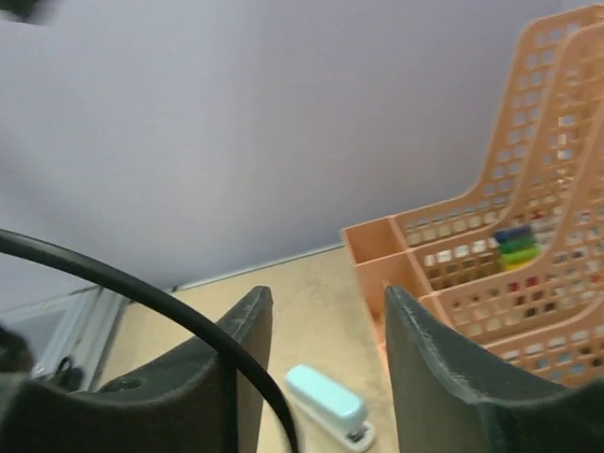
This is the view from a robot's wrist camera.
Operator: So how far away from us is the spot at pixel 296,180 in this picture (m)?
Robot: It's about 0.723 m away.
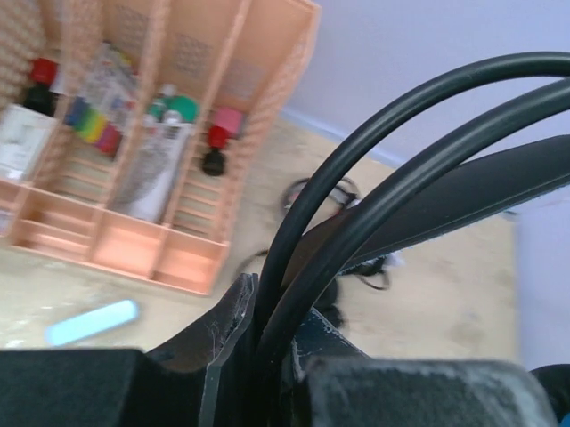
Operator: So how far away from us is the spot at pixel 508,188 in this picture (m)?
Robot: It's about 0.097 m away.
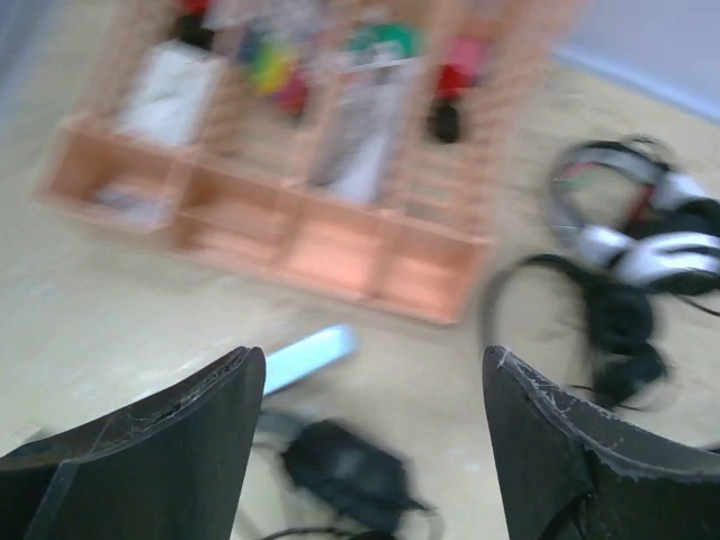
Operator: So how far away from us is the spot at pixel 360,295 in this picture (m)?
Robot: It's about 0.424 m away.
